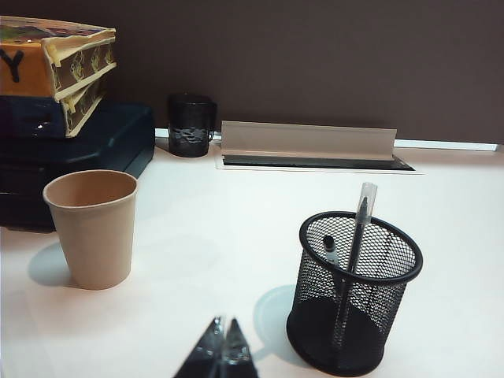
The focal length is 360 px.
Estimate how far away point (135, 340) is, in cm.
28.7
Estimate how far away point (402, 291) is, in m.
0.253
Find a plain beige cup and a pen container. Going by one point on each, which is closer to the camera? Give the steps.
Plain beige cup: pixel (97, 247), depth ≈ 30.7 cm
Pen container: pixel (340, 319), depth ≈ 25.9 cm
Depths: 25.9 < 30.7
Answer: pen container
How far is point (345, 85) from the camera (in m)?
0.726
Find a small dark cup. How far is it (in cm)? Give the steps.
Position in the image: (191, 112)
Edge pixels: (192, 94), (192, 157)
Apparent span = 157 - 94 = 63 px
Actual span ≈ 11.1 cm
Distance from the camera = focal length × actual span / apparent span = 360 × 11.1 / 63 = 63.4 cm
